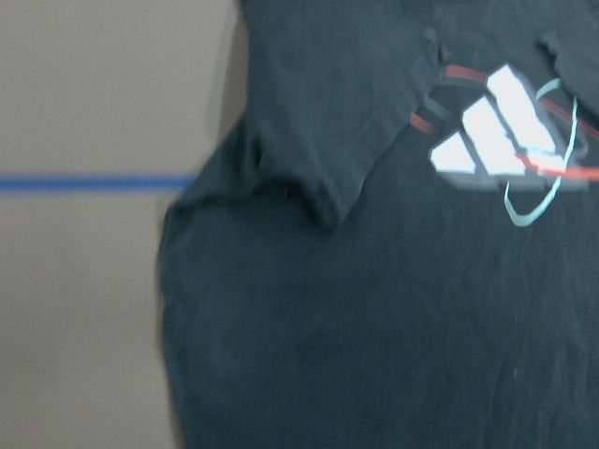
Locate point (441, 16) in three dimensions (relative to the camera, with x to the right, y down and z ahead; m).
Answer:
(0.122, -0.182, 0.375)

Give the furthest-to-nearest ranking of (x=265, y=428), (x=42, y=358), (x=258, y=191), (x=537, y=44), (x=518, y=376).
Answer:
(x=537, y=44) > (x=518, y=376) > (x=258, y=191) > (x=265, y=428) > (x=42, y=358)

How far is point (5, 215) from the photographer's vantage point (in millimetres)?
242

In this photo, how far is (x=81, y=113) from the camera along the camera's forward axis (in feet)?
0.89

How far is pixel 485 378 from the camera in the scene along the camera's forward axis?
309 millimetres

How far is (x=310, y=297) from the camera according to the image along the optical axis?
281 mm

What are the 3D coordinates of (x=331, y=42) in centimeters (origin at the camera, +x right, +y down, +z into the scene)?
(2.4, -13.7, 32.3)

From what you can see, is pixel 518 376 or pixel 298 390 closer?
pixel 298 390

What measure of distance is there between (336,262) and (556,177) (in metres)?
0.23

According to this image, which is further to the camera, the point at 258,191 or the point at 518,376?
the point at 518,376

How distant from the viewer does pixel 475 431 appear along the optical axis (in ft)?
0.98

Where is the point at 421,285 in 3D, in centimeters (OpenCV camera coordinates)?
(8.6, 4.1, 30.7)

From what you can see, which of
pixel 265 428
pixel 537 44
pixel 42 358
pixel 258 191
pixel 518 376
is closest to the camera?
pixel 42 358

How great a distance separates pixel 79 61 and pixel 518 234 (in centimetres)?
34.3

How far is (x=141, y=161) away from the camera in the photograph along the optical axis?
0.902 feet

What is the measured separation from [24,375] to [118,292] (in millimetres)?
62

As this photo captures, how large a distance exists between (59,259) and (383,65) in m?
0.26

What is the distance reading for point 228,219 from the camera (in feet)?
0.92

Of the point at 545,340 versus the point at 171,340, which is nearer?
the point at 171,340

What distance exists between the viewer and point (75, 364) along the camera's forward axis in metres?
0.24

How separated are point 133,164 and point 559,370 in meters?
0.34

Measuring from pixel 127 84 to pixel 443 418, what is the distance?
30.5 centimetres

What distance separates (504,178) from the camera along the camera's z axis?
358 mm
